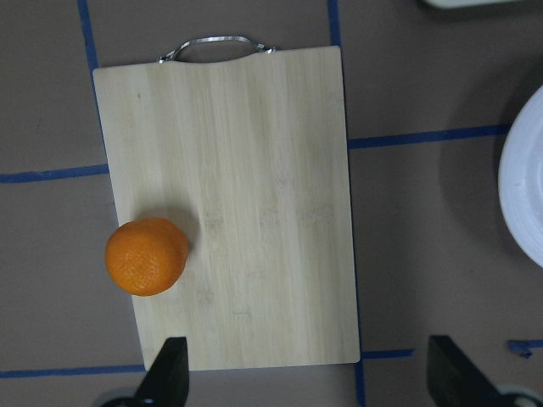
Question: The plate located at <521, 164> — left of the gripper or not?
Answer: no

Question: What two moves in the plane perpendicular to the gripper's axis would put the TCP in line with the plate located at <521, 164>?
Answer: right 21.7 cm, up 7.1 cm

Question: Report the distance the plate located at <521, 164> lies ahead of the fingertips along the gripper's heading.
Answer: 21.7 cm

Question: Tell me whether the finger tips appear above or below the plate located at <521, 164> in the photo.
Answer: below

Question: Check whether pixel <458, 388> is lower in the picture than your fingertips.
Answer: yes

